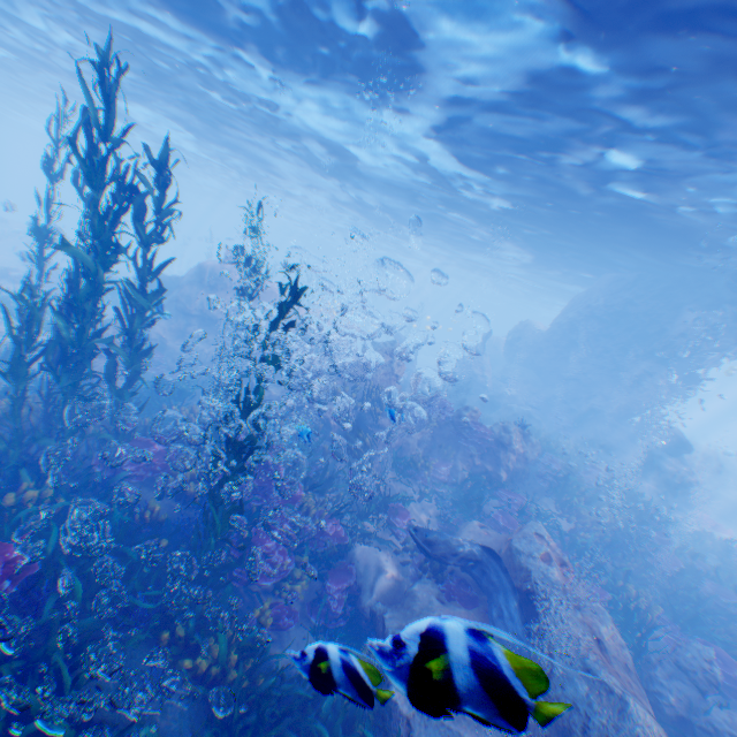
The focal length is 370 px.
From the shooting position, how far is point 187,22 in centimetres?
1210

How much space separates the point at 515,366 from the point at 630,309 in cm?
886

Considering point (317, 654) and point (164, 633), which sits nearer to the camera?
point (317, 654)

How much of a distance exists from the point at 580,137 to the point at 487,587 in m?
13.0

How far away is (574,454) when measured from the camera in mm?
19141

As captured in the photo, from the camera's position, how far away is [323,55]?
11.4 meters

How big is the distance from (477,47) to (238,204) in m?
52.5

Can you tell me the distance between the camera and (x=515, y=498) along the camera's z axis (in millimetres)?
12766

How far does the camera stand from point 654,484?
829 inches

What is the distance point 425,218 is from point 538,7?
1954 centimetres

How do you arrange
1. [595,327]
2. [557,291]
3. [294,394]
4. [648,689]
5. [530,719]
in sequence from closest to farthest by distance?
[530,719] → [648,689] → [294,394] → [595,327] → [557,291]

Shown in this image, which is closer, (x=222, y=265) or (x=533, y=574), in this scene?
(x=533, y=574)

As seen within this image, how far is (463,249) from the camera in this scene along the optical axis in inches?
1296

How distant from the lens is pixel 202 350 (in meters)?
18.9

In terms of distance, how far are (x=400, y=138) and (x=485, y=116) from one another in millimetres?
4567

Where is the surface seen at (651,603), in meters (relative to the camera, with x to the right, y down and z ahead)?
(8.86, 7.38, 11.55)

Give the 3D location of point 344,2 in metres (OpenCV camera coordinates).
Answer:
(-0.58, -8.95, 9.02)

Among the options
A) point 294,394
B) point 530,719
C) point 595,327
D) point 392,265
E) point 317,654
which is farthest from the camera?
point 392,265

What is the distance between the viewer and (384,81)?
11.7 m

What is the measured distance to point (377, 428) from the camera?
1386 cm

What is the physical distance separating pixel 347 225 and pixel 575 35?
34679 millimetres

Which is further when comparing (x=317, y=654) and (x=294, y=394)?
(x=294, y=394)

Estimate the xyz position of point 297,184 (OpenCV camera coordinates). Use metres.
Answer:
(-5.68, -14.74, 29.56)
